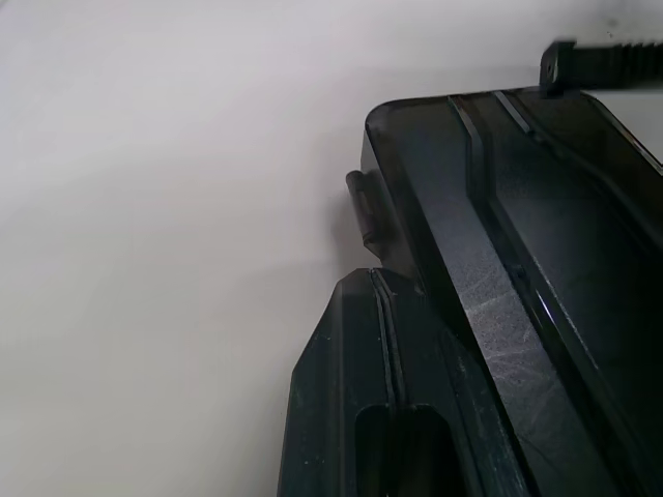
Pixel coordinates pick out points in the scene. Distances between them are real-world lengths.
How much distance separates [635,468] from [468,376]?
1.29 inches

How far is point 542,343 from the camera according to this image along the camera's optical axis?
0.257 ft

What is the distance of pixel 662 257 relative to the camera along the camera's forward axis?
90 millimetres

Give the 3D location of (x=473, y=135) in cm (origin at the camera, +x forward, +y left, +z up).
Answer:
(11.5, -4.0, 3.3)

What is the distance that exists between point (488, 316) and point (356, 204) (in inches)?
2.06

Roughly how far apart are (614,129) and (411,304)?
90 mm

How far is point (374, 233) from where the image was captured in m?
0.113

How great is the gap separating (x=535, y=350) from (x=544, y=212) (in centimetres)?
3.8

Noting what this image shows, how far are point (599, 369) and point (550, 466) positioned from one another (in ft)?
0.071

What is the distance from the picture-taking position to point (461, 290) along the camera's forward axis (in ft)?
0.278

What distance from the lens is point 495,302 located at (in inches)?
3.26

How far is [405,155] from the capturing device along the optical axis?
0.110 m

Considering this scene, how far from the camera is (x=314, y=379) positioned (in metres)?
0.060

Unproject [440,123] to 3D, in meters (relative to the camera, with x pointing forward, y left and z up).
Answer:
(0.118, -0.032, 0.037)

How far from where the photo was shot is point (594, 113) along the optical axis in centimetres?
12.0

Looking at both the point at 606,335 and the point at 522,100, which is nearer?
the point at 606,335

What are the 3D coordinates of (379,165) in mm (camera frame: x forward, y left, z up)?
(112, -13, 23)

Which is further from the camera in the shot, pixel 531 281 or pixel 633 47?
pixel 633 47

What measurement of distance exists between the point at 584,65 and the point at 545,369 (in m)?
0.098

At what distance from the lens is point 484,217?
3.84 inches
